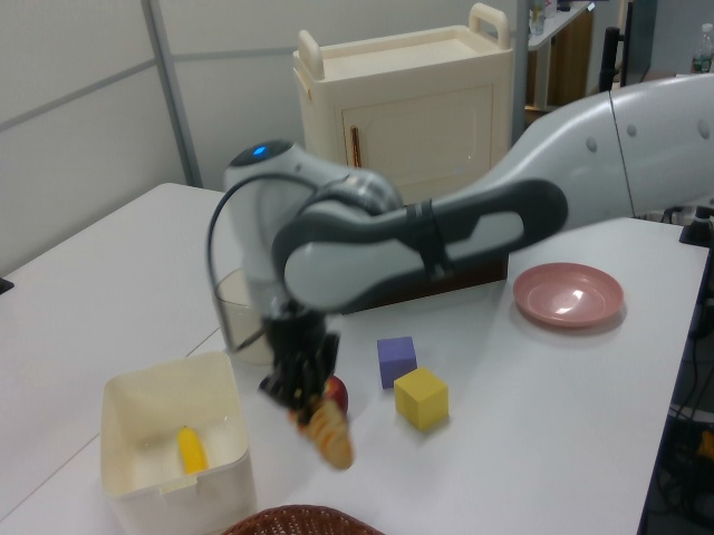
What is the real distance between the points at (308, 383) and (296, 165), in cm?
27.7
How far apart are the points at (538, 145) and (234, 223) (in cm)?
31.2
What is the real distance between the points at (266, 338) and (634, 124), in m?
0.445
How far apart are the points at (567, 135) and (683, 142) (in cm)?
8.7
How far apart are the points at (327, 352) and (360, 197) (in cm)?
27.8
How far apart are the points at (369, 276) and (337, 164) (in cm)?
15.1
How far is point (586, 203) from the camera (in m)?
0.562
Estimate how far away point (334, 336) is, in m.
0.846
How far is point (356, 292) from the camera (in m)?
0.595
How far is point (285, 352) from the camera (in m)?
0.764
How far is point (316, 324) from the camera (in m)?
0.761
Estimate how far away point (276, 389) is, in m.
0.765
